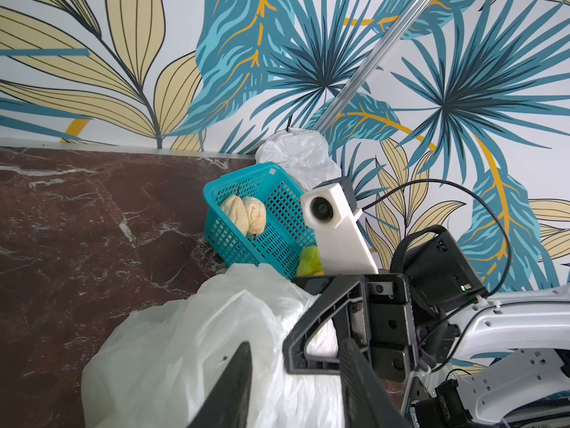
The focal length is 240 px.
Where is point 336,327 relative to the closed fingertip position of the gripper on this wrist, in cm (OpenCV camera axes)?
(3.0, 2.1, 6.3)

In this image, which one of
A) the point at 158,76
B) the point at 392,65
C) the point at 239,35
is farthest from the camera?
the point at 392,65

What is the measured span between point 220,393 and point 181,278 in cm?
36.5

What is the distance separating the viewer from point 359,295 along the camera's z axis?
0.168 metres

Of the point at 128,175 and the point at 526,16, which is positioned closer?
the point at 128,175

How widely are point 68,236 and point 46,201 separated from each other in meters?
0.059

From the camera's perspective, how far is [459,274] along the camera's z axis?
210 millimetres

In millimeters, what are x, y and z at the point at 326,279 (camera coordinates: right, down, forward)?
(35, 51, 195)

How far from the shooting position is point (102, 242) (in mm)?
361

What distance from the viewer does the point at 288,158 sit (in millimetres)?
739

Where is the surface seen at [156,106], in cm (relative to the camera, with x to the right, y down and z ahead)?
(-25.1, -19.8, 48.4)

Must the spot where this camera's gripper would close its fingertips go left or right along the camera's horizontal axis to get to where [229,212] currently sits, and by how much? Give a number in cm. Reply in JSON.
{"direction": "left", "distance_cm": 10.6}

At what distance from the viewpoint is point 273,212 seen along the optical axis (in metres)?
0.628

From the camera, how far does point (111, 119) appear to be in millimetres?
454

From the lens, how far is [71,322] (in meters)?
0.292

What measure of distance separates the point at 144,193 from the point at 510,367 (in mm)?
693

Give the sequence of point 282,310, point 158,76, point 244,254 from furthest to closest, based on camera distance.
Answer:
point 158,76, point 244,254, point 282,310

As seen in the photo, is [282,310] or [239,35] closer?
[282,310]

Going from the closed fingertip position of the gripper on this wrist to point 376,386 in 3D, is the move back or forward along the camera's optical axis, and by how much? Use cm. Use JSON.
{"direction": "back", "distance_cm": 2.7}

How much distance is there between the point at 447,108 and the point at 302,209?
2.308 ft

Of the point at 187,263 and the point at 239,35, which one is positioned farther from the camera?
the point at 239,35

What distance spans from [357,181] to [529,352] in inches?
23.52

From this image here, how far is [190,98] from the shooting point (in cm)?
51.6

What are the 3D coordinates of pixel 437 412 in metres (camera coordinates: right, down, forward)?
(0.316, 0.384, 0.480)

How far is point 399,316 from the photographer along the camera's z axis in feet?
0.551

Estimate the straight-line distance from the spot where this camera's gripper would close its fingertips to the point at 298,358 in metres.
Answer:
0.045

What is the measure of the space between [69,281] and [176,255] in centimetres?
13.5
